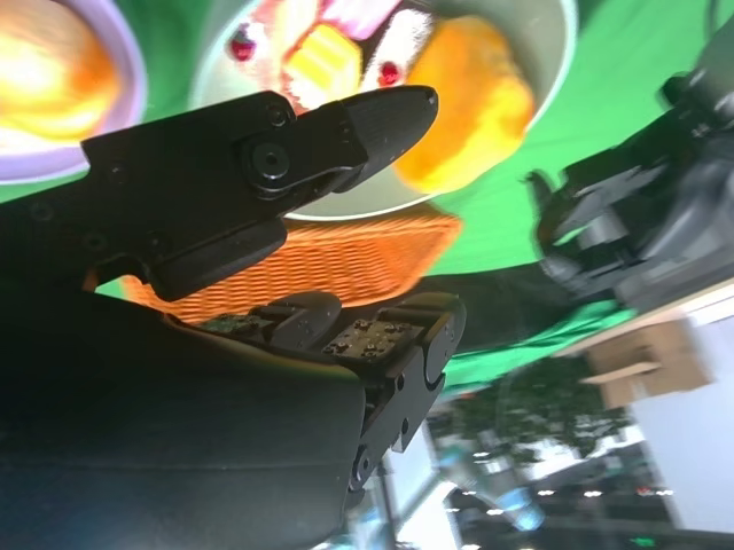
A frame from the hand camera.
**Question:** Say the depth of the spot at pixel (178, 104). A rough figure will do. Reply in plain English.
**Answer:** I'd say 30 centimeters.

**Question:** Depth to the spot at pixel (39, 236), please. A rough figure will do. Reply in plain English.
**Answer:** The spot at pixel (39, 236) sits about 6 centimeters away.

**Question:** From the camera, how far is the spot at pixel (272, 264)? A rough figure will do. Reply in plain English.
**Answer:** Its depth is about 47 centimeters.

**Question:** Assess if the spot at pixel (487, 209) is at a larger distance from the camera than the spot at pixel (215, 304).
**Answer:** Yes.

**Question:** depth from camera for the spot at pixel (189, 164)
A rough figure will do. Reply in plain English.
**Answer:** Somewhere near 7 centimeters.

